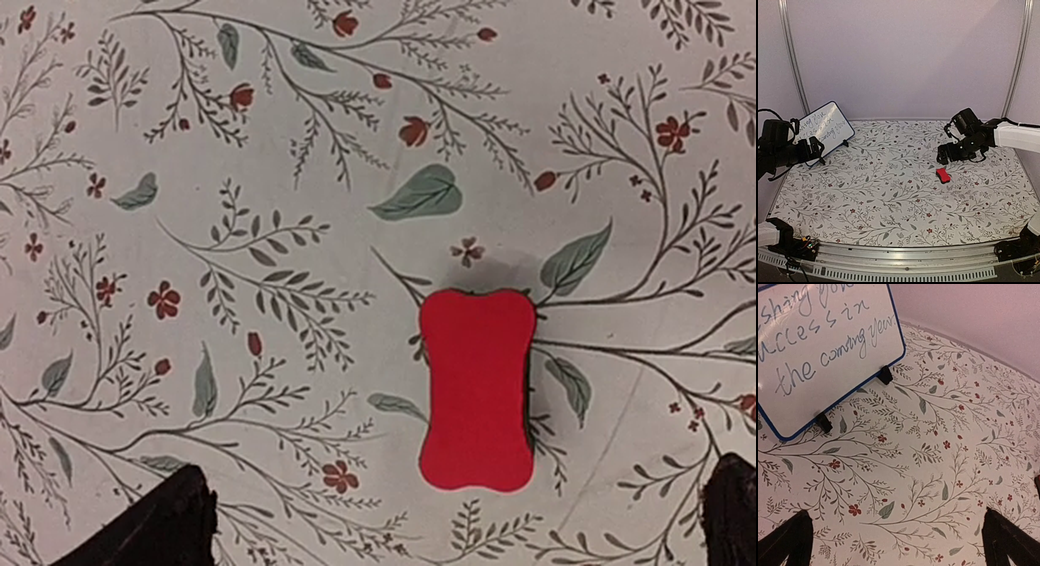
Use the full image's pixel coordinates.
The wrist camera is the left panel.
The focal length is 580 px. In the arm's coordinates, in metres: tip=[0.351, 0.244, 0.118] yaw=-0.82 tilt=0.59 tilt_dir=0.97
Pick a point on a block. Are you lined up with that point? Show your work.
Block: at (478, 388)
Going straight down, the gripper lands at: (497, 401)
Offset right in the picture ≈ -0.006 m
Offset up in the picture ≈ 0.005 m
Picture right, in the arm's axes = (cos(yaw), sin(yaw)) = (cos(-0.82), sin(-0.82)) = (0.682, -0.731)
Picture up, in the arm's axes = (-sin(yaw), cos(yaw)) = (0.731, 0.682)
Move = offset right · picture right + offset up · picture up = -0.006 · (0.682, -0.731) + 0.005 · (0.731, 0.682) = (0.000, 0.008) m
Goal = tip + move = (0.351, 0.244) + (0.000, 0.008) = (0.351, 0.252) m
Length of the move = √(0.000² + 0.008²) = 0.008 m
Lined up (within 0.02 m)? 0.008 < 0.02, so yes
